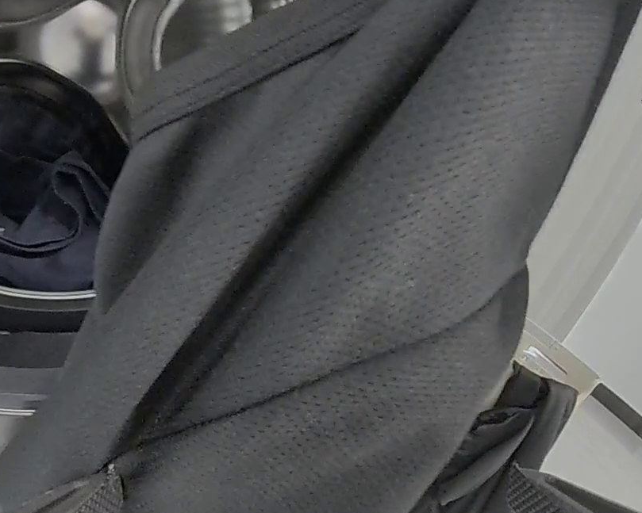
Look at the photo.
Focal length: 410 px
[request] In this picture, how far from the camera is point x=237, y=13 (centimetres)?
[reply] That's 41.5 centimeters.
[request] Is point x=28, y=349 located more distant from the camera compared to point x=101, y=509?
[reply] yes
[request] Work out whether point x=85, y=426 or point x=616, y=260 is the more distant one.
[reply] Point x=616, y=260 is more distant.
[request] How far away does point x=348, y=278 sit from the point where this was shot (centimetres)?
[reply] It's 7.4 centimeters away.
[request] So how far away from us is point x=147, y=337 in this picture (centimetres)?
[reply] Looks like 8.2 centimeters.
